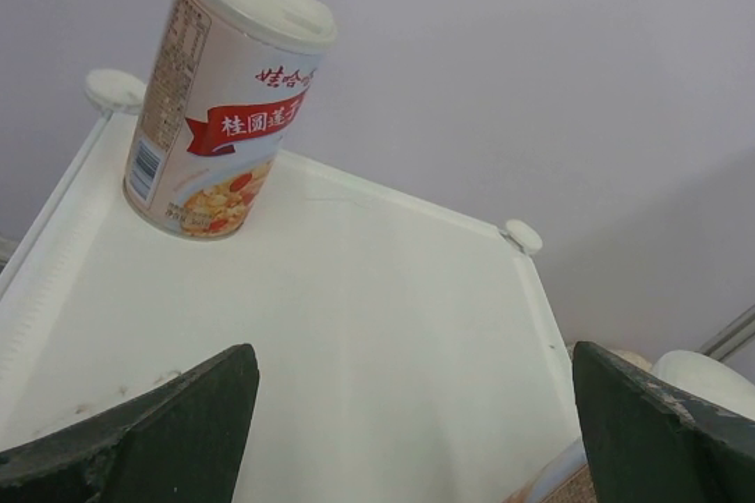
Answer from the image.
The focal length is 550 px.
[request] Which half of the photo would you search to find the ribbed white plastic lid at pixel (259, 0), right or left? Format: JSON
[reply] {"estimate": "left"}
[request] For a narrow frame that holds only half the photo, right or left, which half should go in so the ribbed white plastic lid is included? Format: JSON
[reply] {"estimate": "left"}
